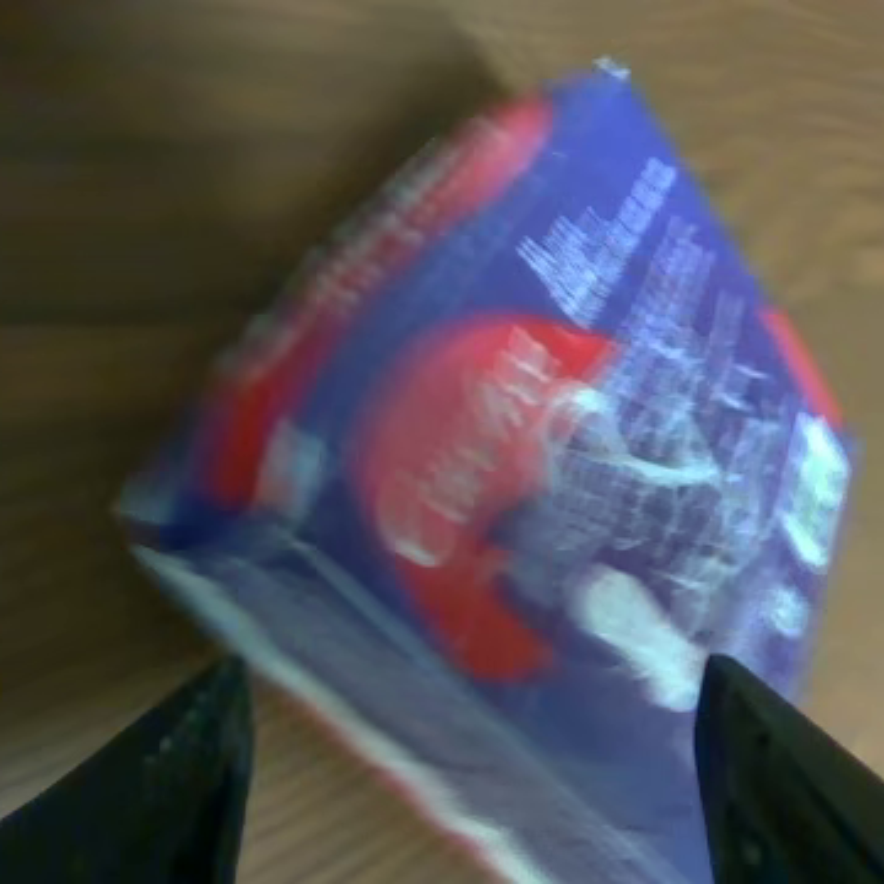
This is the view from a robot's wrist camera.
From the fingertips, how far forward (along the gripper axis) is the purple package at <487, 502>? I need it in inches. Tell me briefly. -> 1.0 inches forward.
Horizontal and vertical move so the jaws point at the purple package at <487, 502>? I need it in inches. Tell me briefly. -> Slide 0.1 inches right and 0.7 inches up.
